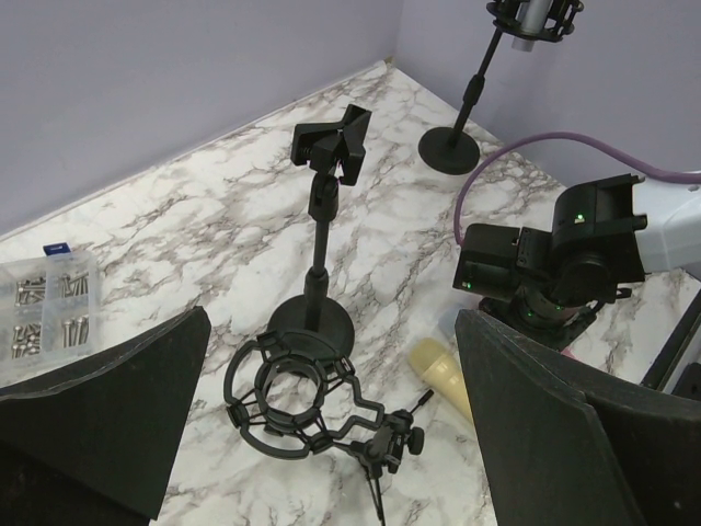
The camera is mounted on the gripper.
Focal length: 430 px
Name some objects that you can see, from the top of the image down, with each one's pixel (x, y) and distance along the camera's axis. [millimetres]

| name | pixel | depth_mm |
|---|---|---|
| black microphone shock mount | [449, 150] | 753 |
| black microphone stand | [449, 150] | 753 |
| black microphone shock mount | [335, 151] | 286 |
| small blue object | [54, 249] | 521 |
| metal screw | [65, 279] | 536 |
| clear plastic organizer box | [48, 305] | 504 |
| black microphone shock mount | [387, 439] | 313 |

